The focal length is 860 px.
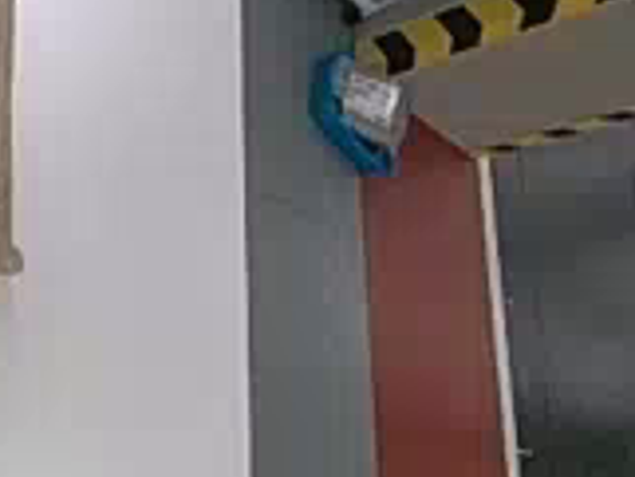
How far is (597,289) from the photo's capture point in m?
4.149

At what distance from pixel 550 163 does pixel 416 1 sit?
174.8 centimetres

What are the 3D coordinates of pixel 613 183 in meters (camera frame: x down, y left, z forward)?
(-0.294, -1.585, 4.850)

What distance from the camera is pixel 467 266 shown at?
112.37 inches

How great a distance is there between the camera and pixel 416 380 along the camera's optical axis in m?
2.378

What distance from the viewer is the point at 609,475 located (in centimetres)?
373.5

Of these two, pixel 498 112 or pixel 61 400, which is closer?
pixel 61 400

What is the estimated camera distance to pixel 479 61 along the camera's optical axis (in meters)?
2.408

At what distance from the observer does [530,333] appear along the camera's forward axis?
324.8 cm

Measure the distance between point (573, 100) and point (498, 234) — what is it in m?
0.655

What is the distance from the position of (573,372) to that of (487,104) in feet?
4.683

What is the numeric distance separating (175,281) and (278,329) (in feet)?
4.850

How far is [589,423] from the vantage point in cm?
362.7

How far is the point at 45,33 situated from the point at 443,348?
230.2cm

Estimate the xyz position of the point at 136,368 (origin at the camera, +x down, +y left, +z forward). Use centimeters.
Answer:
(5.6, 7.8, 36.1)

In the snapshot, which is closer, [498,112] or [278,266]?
[278,266]

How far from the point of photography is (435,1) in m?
2.306

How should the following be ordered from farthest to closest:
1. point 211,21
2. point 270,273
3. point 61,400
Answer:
point 270,273 > point 211,21 > point 61,400

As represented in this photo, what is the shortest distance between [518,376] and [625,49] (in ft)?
3.934

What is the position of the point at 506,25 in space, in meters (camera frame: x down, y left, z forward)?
(-0.534, -0.467, 2.235)

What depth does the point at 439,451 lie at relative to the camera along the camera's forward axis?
2417mm

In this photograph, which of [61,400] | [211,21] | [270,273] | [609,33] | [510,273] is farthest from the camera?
[510,273]
